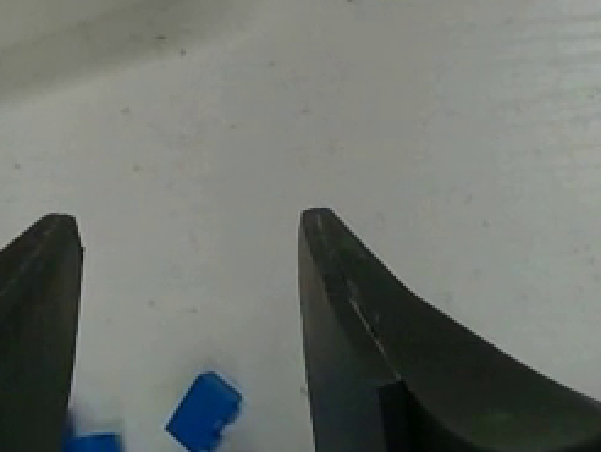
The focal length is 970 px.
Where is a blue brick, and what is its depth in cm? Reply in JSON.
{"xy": [199, 423], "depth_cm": 22.1}
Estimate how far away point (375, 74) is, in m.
0.222
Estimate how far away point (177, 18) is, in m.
0.246
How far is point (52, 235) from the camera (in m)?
0.131
